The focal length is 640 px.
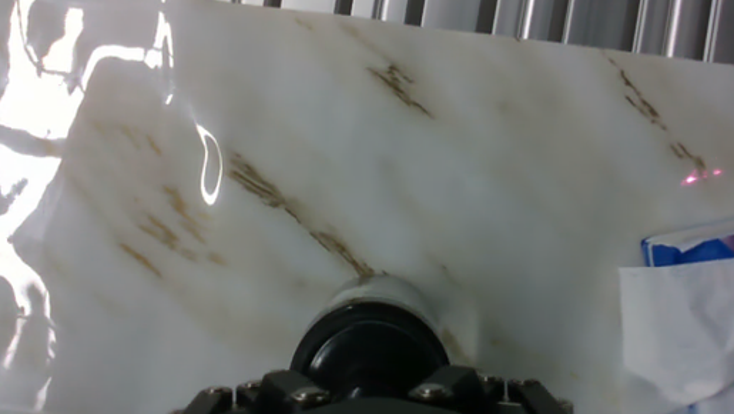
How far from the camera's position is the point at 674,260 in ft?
1.038

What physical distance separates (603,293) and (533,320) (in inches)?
1.62

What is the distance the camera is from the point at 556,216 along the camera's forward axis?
0.355m

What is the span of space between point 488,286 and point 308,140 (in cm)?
12.9

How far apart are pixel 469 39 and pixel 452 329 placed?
0.162 m

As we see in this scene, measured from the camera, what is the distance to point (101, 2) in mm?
366

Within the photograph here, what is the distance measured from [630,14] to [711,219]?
122 mm

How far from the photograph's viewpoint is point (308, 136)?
1.184ft

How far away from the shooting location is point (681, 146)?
354 mm

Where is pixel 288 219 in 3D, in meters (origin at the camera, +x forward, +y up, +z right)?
(0.362, -0.007, -0.044)

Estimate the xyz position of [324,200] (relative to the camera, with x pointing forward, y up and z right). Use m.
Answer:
(0.361, 0.004, -0.024)

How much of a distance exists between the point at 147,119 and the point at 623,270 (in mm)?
276

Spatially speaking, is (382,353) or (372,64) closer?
(382,353)

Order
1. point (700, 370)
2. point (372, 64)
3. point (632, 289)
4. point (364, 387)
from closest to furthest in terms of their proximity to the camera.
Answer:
1. point (364, 387)
2. point (700, 370)
3. point (632, 289)
4. point (372, 64)

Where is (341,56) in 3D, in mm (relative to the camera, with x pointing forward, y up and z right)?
(360, 84, -14)

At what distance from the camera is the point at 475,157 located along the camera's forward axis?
0.357 meters

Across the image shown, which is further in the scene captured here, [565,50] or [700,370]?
[565,50]

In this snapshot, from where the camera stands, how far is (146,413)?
365 millimetres

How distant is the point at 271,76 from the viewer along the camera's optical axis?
1.186ft

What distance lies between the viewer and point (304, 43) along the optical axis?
0.361 m

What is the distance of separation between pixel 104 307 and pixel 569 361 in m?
0.260

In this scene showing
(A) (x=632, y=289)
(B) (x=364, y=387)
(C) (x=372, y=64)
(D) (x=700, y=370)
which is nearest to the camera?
(B) (x=364, y=387)
